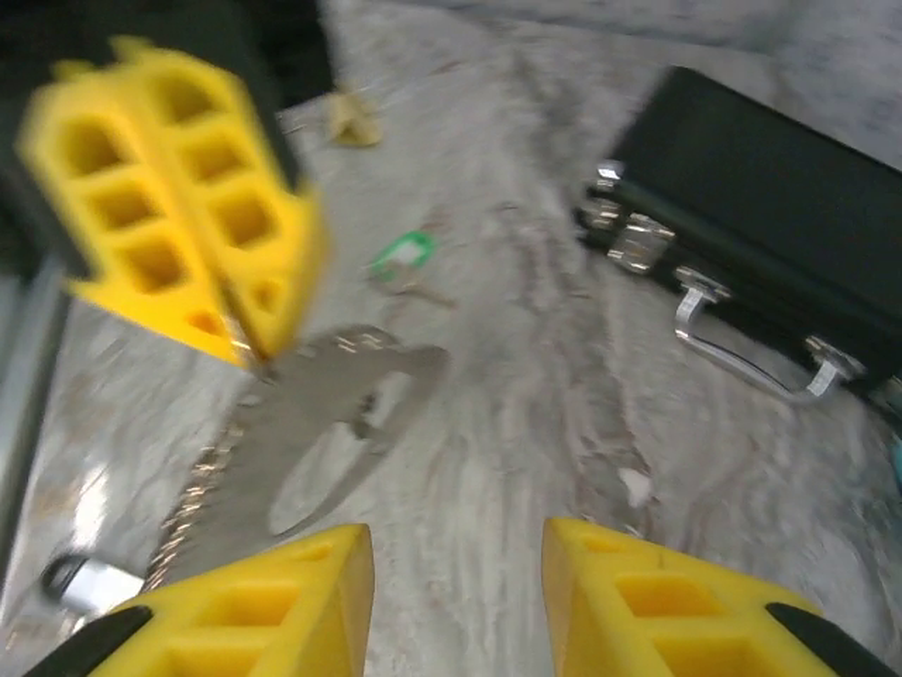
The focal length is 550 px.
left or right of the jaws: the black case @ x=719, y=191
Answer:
right
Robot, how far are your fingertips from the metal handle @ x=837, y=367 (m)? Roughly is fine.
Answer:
about 0.36 meters
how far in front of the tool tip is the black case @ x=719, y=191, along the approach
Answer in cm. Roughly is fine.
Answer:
about 31 centimeters
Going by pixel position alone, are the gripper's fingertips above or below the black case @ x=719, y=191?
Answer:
below
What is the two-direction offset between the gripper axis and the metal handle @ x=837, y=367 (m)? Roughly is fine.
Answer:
0.25 meters right, then 0.09 meters down
